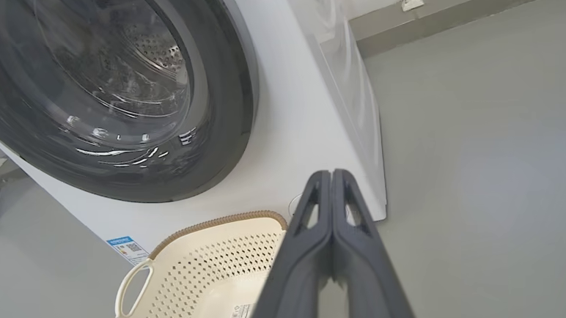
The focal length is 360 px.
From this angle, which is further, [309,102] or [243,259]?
[243,259]

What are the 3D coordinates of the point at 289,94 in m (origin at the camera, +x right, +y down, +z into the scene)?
(0.009, -0.089, 0.496)

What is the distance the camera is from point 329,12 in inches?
24.04

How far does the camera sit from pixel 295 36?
1.437 feet

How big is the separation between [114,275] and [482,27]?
1.220 m

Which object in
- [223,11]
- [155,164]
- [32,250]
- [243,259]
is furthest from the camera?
[32,250]

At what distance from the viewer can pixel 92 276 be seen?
98.5cm

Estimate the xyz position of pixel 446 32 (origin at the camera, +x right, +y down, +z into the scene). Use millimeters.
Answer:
(533, -412, 1099)

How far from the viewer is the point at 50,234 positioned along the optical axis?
1257mm

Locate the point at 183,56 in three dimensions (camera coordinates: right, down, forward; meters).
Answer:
(-0.125, -0.131, 0.461)

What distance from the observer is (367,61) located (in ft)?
3.888

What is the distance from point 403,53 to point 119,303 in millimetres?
997

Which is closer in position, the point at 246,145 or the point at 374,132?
the point at 246,145

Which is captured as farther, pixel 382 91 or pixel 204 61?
pixel 382 91

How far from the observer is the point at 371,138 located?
66.8 centimetres

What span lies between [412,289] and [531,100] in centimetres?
48.5

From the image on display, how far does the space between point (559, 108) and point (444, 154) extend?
0.244m

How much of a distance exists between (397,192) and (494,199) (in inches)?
6.87

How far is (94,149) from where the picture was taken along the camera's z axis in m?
0.623

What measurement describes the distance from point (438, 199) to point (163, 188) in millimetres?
474

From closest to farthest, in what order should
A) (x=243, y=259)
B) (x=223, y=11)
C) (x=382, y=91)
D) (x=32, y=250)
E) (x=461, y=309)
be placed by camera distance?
(x=223, y=11)
(x=461, y=309)
(x=243, y=259)
(x=382, y=91)
(x=32, y=250)

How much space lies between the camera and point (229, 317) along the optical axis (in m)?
0.672

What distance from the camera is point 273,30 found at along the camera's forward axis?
1.436 ft
